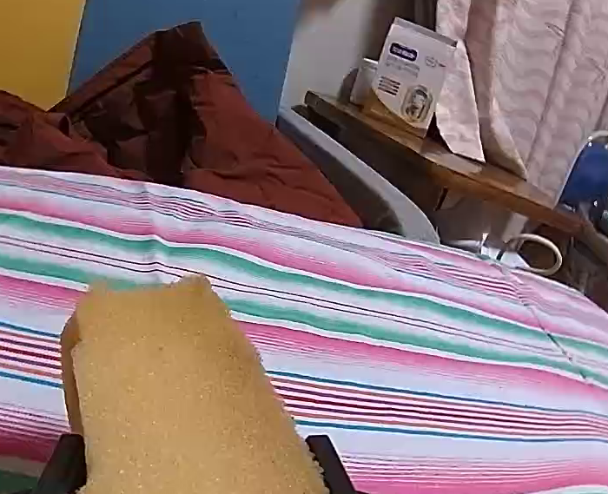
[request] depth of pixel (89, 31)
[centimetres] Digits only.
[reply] 76.6
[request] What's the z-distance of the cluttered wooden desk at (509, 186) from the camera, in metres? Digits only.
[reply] 1.046
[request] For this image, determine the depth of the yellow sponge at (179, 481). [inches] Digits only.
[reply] 3.3
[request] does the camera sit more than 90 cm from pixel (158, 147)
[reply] No.
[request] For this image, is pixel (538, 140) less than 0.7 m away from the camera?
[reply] No.
